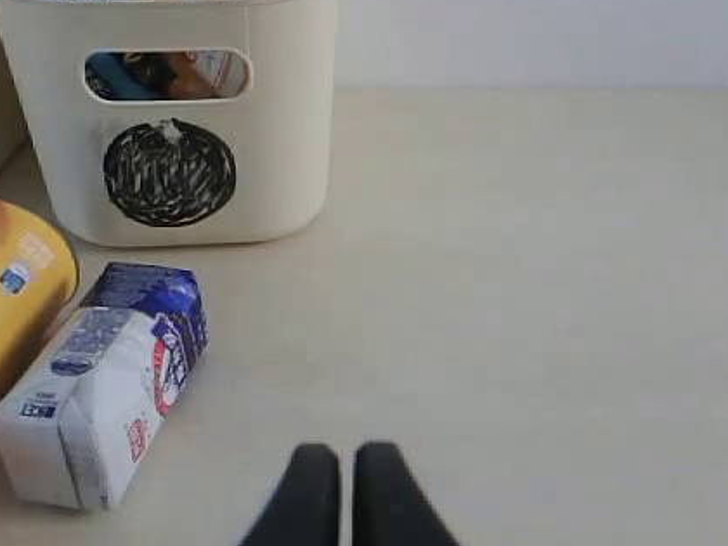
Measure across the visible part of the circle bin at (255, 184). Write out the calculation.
Actual size ≈ 15.6 cm
Edge pixels: (13, 70), (331, 70)
Apparent size = 331 − 13 = 318 px
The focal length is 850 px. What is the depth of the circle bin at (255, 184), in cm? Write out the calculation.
Depth = focal length × actual size / apparent size = 850 × 15.6 / 318 = 41.7 cm
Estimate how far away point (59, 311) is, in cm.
43.4
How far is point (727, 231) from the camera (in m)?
0.505
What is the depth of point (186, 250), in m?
0.481
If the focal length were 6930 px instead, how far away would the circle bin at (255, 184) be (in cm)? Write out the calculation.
Depth = focal length × actual size / apparent size = 6930 × 15.6 / 318 = 340.0 cm
